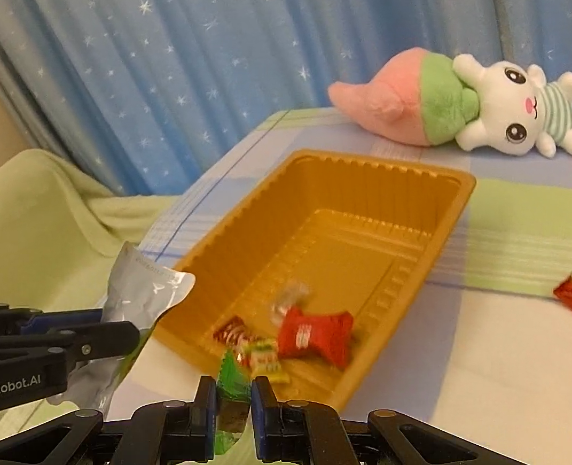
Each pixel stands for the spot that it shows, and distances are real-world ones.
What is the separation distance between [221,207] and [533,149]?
0.442m

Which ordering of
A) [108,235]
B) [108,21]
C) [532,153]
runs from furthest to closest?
1. [108,235]
2. [108,21]
3. [532,153]

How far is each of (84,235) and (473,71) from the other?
4.039 feet

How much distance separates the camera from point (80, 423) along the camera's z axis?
72 millimetres

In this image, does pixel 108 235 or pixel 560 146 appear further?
pixel 108 235

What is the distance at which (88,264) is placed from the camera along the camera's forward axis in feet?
4.039

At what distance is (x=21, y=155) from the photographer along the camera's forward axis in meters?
1.124

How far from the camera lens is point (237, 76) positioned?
33.71 inches

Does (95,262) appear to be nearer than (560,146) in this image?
No

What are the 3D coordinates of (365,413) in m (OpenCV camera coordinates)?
(0.060, 0.127, 0.262)

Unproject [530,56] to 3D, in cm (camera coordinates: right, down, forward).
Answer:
(42.2, -31.1, 54.0)

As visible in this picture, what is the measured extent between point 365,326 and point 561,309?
17.6 cm

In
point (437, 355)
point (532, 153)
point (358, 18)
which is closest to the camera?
point (437, 355)

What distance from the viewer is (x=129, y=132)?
1125mm

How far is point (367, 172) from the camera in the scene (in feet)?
1.325

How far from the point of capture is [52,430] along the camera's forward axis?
0.224 feet

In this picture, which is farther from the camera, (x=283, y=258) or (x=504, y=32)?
(x=504, y=32)

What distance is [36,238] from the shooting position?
3.587ft

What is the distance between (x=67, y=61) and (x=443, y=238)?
4.056 feet

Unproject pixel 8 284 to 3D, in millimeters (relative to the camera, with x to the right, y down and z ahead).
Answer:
(-846, 135, 1007)

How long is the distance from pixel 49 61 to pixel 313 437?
133.1cm

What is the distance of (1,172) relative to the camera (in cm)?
105.7

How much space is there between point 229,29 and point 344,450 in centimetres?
85.9
